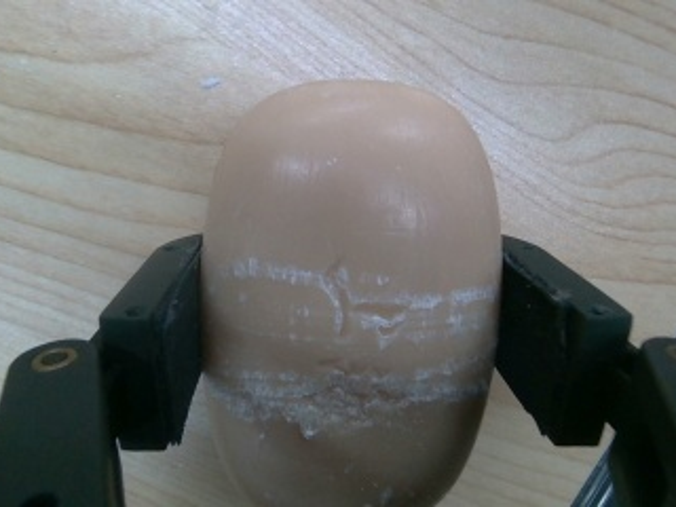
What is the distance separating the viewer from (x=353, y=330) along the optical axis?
72mm

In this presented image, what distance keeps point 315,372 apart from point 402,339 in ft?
0.05

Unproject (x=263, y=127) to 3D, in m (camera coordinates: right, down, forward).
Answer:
(-0.012, -0.021, 0.075)

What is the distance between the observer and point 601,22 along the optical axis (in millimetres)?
108

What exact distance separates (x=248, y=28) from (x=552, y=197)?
0.08 m

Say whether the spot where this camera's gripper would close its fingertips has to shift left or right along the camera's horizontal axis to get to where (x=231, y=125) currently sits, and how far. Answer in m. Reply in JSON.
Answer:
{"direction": "left", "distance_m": 0.029}

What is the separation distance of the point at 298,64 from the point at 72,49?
0.05 metres

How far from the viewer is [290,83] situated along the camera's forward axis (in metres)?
0.11

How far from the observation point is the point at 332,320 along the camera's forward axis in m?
0.07

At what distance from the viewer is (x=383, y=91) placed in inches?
3.05

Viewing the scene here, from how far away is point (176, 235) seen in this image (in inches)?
4.41

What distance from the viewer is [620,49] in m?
0.11

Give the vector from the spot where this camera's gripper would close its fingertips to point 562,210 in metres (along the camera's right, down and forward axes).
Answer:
(0.052, -0.017, 0.003)

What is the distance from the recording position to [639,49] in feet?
0.36

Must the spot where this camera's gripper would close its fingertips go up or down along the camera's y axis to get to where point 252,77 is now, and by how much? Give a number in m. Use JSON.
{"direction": "up", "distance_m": 0.048}

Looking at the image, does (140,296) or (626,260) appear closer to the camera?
(140,296)

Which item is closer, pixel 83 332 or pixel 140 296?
pixel 140 296

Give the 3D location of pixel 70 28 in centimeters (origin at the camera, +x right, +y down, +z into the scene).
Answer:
(-6.2, -5.2, 10.3)

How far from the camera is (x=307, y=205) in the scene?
7.1 centimetres

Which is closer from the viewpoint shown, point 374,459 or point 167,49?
point 374,459

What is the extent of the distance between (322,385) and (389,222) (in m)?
0.03

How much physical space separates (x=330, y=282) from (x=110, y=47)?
81 millimetres

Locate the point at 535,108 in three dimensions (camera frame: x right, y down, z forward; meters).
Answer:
(0.047, -0.034, 0.111)

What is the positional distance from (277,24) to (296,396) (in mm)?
83

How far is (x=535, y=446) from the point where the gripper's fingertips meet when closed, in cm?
6.9
